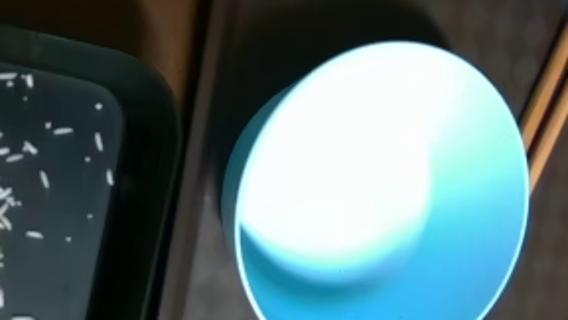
**whats closer to the camera the point at (164, 147) or the point at (202, 301)
A. the point at (164, 147)
B. the point at (202, 301)**
A. the point at (164, 147)

**Need to know the nearer one: the point at (326, 168) or the point at (8, 196).
A. the point at (326, 168)
B. the point at (8, 196)**
B. the point at (8, 196)

**In the actual world, the point at (178, 218) is how far from the point at (326, 168)?
A. 12.5 cm
B. 6.6 cm
C. 3.5 cm
D. 1.9 cm**
B. 6.6 cm

**Which is the more distant of the point at (73, 74) and the point at (541, 273)?
A. the point at (541, 273)
B. the point at (73, 74)**
A. the point at (541, 273)

